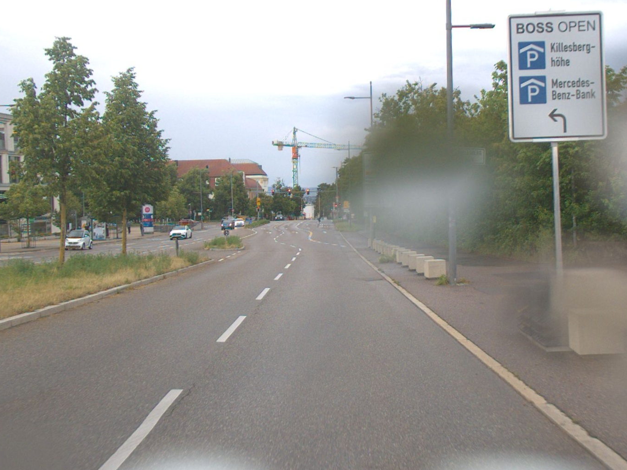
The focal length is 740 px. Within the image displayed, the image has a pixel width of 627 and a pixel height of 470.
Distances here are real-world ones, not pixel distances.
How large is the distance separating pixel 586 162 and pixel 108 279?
48.2 feet

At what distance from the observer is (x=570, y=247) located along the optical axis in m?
23.7

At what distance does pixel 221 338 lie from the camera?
10583 millimetres

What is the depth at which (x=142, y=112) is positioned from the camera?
29185 millimetres

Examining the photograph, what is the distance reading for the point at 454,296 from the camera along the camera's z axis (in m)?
15.8

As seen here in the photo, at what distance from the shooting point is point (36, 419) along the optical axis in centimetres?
618

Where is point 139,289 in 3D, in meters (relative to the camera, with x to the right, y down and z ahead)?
(-4.24, 1.27, 18.34)

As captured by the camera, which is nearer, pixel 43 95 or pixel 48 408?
pixel 48 408

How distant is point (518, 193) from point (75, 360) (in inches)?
843

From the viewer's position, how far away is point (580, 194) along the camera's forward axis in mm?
23986

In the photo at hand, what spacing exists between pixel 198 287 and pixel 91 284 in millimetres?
2817

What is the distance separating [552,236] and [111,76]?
1760 cm

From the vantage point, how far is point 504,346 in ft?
31.4

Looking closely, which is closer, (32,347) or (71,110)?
(32,347)

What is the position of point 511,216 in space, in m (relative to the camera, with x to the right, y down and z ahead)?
(7.68, -0.67, 28.56)

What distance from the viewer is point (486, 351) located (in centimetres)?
934

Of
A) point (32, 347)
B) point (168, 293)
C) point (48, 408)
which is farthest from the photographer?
point (168, 293)

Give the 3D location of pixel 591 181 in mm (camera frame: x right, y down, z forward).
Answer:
(8804, -1628, 23239)

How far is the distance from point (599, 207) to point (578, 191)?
821 millimetres

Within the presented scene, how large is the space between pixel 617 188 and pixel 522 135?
14242mm

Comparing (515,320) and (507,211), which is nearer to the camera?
(515,320)

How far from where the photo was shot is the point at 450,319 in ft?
40.0

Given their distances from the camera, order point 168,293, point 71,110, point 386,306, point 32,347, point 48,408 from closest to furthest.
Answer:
point 48,408
point 32,347
point 386,306
point 168,293
point 71,110
